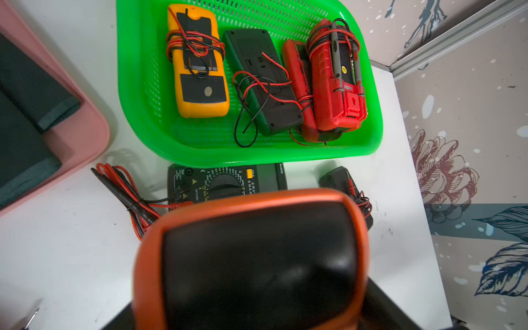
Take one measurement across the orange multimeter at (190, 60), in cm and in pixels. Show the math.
True size ≈ 6.6 cm
Edge pixels: (172, 62), (223, 57)
Apparent size = √((223 − 172)² + (62 − 57)²) = 51 px
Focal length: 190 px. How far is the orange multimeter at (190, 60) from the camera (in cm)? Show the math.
Distance from the camera = focal length × true size ÷ apparent size = 190 × 6.6 ÷ 51 = 24.6 cm
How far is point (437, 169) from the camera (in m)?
0.557
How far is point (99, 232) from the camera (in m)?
0.198
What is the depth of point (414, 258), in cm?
46.3
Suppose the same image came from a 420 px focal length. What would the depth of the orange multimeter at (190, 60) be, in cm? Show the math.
Distance from the camera = focal length × true size ÷ apparent size = 420 × 6.6 ÷ 51 = 54.4 cm
